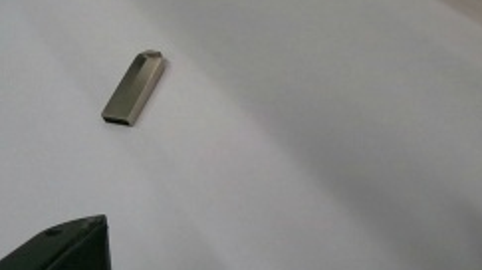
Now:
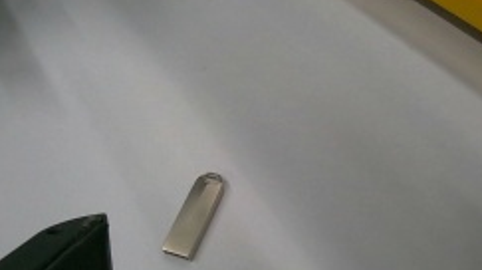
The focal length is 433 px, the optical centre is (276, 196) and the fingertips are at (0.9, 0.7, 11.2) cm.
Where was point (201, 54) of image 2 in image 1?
out of view
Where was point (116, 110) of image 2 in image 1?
[55, 7]
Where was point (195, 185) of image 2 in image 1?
[133, 62]
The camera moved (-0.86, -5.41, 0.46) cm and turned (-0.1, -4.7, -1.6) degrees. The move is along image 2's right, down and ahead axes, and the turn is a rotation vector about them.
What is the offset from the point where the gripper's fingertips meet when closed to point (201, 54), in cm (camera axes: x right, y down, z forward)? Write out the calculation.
Same point in image 1: out of view, so can't triangulate
Estimated depth: about 23.1 cm
Right of the camera = (x - centre x) * depth / focal length = (201 - 276) * 23.1 / 433 = -4.0 cm
Down from the camera = (y - centre y) * depth / focal length = (54 - 196) * 23.1 / 433 = -7.6 cm
From the fingertips = (right, down, depth) - fingertips = (-4.0, -7.6, 23.1) - (0.9, 0.7, 11.2) = (-4.9, -8.3, 11.9) cm
Between the fingers? no
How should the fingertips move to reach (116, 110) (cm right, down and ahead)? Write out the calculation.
Same point in image 1: (55, 7)
Lens distortion: small
Without the rotation = (55, 7) rotated by (0.1, 4.7, 1.6) degrees = (103, 8)
Parallax in y = 8 - 110 = -102 px
Pixels from centre = 8 - 196 = -188 px
Depth = (focal length * move down - pixels from centre * move ahead) / parallax = (433 * (-5.41) - (-188) * 0.46) / (-102) = (-2342.53 - (-86.48)) / (-102) = -2256.05 / (-102) = 22.1 cm
Right of the camera = (x - centre x) * depth / focal length = (116 - 276) * 22.1 / 433 = -8.2 cm
Down from the camera = (y - centre y) * depth / focal length = (110 - 196) * 22.1 / 433 = -4.4 cm
From the fingertips = (right, down, depth) - fingertips = (-8.2, -4.4, 22.1) - (0.9, 0.7, 11.2) = (-9.1, -5.1, 10.9) cm
Between the fingers? no
